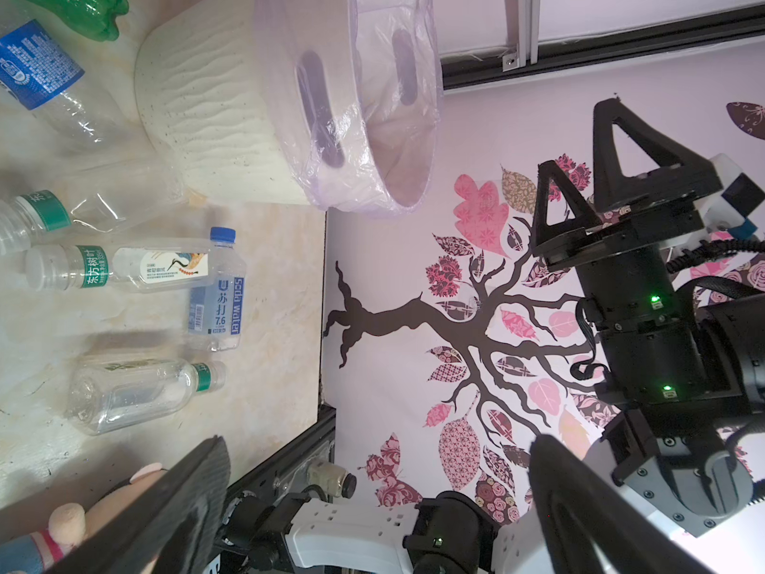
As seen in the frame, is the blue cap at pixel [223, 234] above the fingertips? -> Yes
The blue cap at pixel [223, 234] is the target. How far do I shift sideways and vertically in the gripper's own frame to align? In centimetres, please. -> Left 21.1 centimetres; down 6.9 centimetres
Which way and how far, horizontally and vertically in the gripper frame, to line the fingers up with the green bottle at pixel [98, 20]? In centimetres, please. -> Left 26.1 centimetres; up 15.2 centimetres
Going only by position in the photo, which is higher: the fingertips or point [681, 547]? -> The fingertips
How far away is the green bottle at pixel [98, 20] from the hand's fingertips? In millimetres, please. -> Around 437 millimetres
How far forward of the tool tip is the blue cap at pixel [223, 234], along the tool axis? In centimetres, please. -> Around 36.9 centimetres
